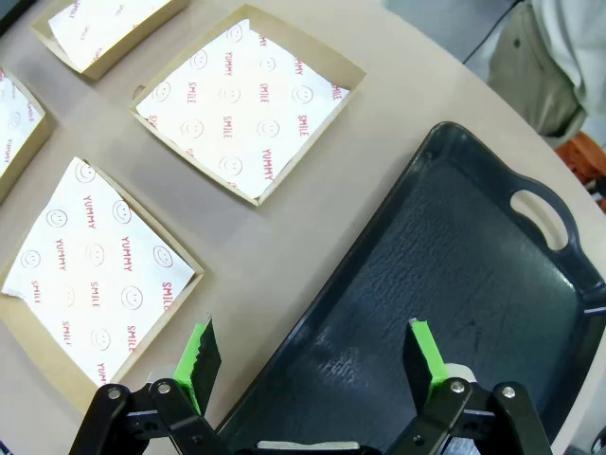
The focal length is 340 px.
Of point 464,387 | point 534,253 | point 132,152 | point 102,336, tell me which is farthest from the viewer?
point 534,253

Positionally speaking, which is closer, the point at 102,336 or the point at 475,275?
the point at 102,336

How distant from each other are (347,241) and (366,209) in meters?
0.030

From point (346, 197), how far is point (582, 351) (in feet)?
0.983

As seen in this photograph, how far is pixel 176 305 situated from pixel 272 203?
10.4cm

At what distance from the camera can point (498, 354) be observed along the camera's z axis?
259mm

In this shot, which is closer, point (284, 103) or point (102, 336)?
point (102, 336)

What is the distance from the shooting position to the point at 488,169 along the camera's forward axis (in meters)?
0.274

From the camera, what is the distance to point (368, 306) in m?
0.250

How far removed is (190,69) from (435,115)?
22.2 centimetres

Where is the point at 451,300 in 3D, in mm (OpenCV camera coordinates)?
(117, 54, 260)

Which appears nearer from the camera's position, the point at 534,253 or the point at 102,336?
the point at 102,336

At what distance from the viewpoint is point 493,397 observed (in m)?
0.082

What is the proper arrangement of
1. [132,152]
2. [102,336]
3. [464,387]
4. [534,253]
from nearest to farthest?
[464,387], [102,336], [132,152], [534,253]

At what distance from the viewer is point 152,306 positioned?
230 mm

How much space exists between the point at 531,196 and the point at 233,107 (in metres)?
0.291

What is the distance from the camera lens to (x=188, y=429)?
7.2 cm

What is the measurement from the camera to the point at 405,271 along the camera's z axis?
0.259 meters

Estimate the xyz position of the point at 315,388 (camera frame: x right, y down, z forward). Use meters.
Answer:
(0.006, 0.112, 0.235)

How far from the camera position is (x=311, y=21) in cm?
29.2

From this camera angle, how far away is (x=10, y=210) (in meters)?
0.223

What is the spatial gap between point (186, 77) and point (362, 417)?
1.006ft

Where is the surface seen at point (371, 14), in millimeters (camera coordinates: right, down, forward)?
(67, -230, 304)
